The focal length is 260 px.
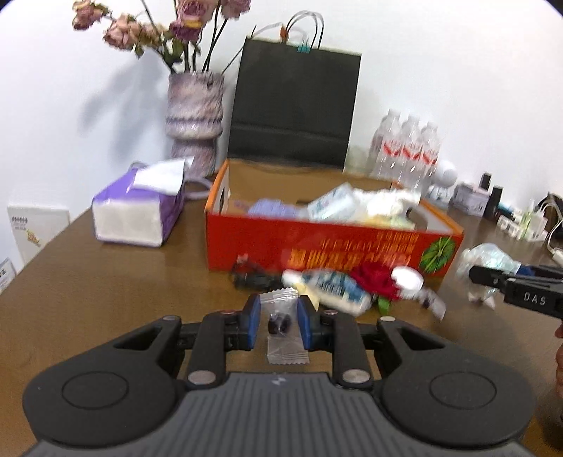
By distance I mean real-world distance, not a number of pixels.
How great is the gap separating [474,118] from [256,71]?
2.241ft

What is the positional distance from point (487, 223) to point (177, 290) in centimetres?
84.3

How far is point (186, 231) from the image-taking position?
0.355 m

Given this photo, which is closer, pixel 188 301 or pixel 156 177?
pixel 188 301

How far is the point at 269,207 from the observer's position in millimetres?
424

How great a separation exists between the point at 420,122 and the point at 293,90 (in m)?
0.394

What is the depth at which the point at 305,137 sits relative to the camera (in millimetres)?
533

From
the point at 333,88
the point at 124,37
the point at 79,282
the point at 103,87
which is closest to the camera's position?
the point at 79,282

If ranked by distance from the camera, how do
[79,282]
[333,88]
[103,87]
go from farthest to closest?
[103,87]
[333,88]
[79,282]

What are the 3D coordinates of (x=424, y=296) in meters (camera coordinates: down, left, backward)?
(0.071, -0.171, -0.271)

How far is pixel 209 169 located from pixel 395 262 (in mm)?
457

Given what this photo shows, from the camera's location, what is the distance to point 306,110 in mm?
508

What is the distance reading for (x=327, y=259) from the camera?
286 millimetres

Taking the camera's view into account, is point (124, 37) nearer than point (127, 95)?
Yes

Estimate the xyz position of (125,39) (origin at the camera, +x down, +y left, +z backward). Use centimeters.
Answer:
(-34.6, 27.1, -30.3)

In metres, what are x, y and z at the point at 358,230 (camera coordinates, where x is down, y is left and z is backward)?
(-0.006, -0.083, -0.270)

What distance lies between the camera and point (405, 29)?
0.484 meters

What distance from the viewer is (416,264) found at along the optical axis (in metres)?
0.306

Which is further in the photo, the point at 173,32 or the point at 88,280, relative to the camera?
the point at 173,32

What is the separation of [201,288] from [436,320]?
0.258 m

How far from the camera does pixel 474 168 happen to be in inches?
26.88

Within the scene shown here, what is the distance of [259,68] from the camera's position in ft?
1.520

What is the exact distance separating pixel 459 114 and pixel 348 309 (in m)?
0.749
